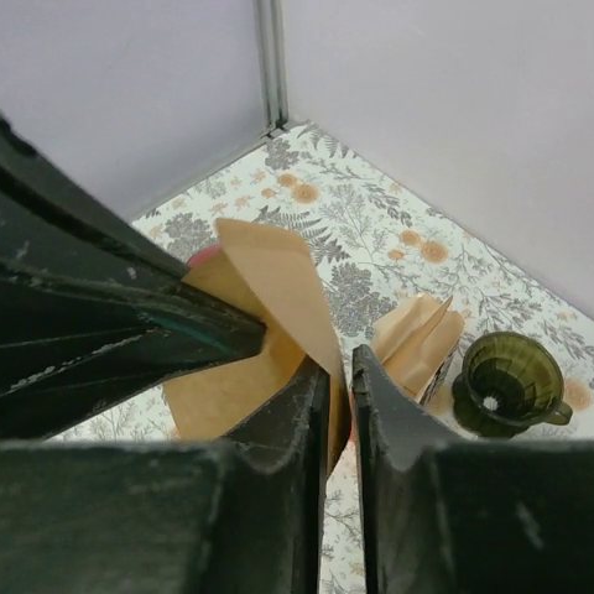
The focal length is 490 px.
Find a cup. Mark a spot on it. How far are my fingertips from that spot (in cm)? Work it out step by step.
Where the fingertips would meet: at (339, 356), depth ≈ 14.9 cm
Cup: at (510, 384), depth ≈ 55.8 cm
Forward = object depth - fingertip depth = 55.8 - 14.9 = 40.9 cm
Right of the fingertips ≈ 19.1 cm
Down from the fingertips ≈ 8.1 cm
Total distance = sqrt(forward^2 + right^2 + down^2) = sqrt(40.9^2 + 19.1^2 + 8.1^2) = 45.9 cm
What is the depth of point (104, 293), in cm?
10.0
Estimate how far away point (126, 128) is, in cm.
67.1
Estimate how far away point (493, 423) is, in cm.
50.6
